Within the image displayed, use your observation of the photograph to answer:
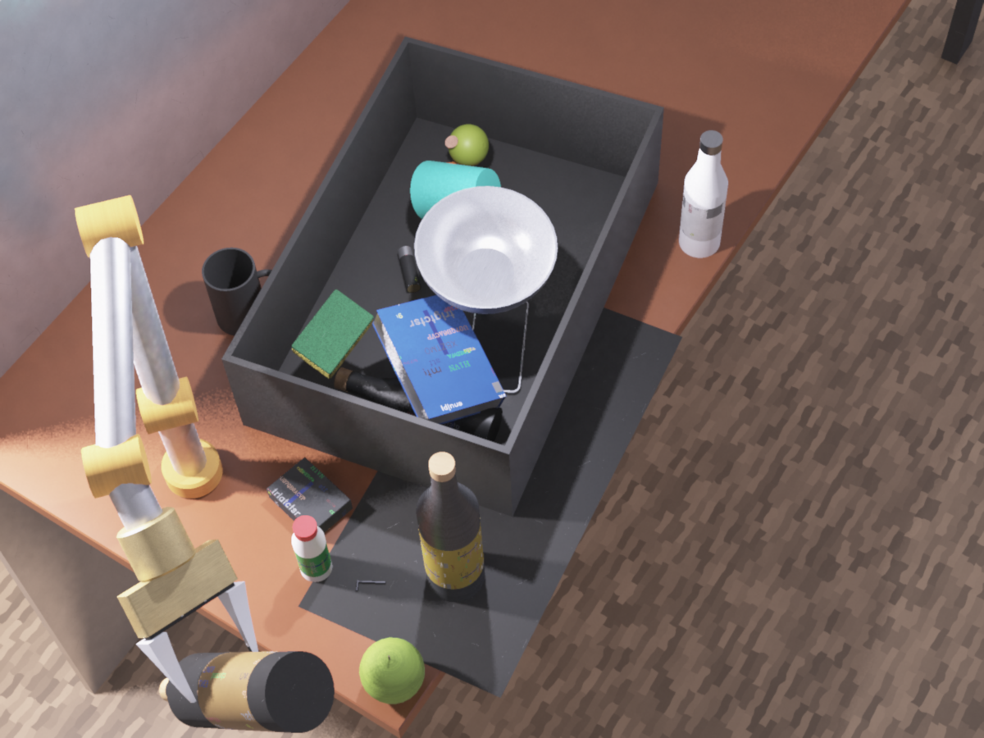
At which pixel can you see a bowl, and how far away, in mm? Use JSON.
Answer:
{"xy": [485, 249], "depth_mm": 2293}

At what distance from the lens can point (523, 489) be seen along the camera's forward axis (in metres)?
2.209

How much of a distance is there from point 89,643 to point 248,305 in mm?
944

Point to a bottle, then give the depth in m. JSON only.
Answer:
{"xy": [253, 691], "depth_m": 1.795}

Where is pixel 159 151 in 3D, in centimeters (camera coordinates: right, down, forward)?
(-48.8, -31.9, 242.7)

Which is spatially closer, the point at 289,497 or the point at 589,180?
the point at 289,497

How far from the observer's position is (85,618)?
289.8 centimetres

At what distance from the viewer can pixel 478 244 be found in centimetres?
229.5

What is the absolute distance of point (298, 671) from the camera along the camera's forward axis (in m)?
1.805

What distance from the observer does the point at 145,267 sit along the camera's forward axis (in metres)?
2.434

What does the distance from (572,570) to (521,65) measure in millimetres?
1029

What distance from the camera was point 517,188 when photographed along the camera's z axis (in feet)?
8.151

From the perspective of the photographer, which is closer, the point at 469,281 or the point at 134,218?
the point at 134,218

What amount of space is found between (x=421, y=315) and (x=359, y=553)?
0.329 m

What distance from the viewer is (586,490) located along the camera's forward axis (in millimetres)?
2212

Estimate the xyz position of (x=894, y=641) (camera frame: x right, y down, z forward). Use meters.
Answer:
(0.745, 0.505, 3.065)

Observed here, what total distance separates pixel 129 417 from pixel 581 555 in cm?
146.3

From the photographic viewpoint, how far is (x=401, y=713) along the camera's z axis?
205.5cm

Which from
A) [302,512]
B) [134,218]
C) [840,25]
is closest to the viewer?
[134,218]
